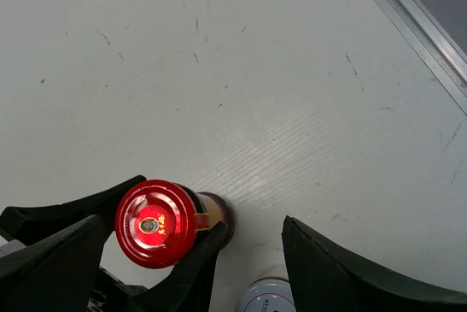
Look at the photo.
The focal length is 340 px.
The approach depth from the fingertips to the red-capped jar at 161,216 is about 5.5 cm.
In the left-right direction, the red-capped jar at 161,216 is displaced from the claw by 2.7 cm to the left.
